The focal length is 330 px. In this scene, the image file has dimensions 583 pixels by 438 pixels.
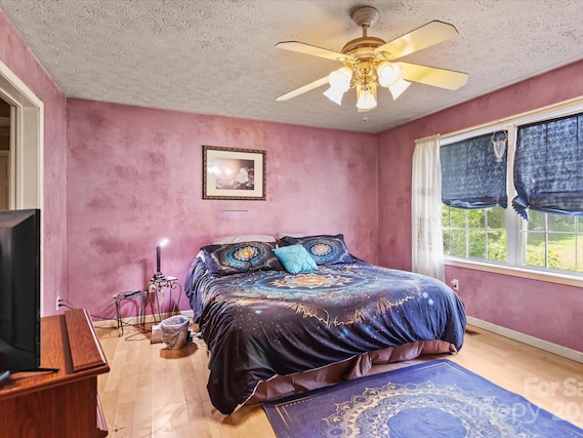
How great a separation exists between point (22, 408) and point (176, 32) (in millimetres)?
2118

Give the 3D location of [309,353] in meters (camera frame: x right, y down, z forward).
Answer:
(0.12, 0.85, 2.06)

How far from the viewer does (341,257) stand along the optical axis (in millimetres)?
3674

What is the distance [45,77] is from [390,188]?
153 inches

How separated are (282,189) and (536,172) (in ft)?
8.86

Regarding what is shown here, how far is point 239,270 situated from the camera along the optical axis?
3171mm

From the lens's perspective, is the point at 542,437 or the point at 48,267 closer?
the point at 542,437

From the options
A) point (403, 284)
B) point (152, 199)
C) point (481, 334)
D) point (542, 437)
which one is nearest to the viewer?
point (542, 437)

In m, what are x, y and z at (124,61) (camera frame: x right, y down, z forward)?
(-1.27, -1.21, 2.55)

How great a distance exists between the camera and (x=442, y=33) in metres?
1.56

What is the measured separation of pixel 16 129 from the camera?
97.0 inches

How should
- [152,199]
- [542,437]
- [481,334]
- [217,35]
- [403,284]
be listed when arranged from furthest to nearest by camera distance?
1. [152,199]
2. [481,334]
3. [403,284]
4. [217,35]
5. [542,437]

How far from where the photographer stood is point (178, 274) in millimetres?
3792

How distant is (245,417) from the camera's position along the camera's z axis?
1.93 m

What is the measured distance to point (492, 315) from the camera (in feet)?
10.4

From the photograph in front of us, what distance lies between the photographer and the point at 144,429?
1.85 metres

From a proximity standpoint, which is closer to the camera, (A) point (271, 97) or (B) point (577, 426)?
(B) point (577, 426)

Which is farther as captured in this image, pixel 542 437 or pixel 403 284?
pixel 403 284

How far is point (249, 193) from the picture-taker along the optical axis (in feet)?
13.4

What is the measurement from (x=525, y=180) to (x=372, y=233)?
7.16ft

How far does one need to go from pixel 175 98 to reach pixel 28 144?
1.33m

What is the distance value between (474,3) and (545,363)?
262cm

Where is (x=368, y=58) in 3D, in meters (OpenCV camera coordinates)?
(0.45, -0.94, 1.90)
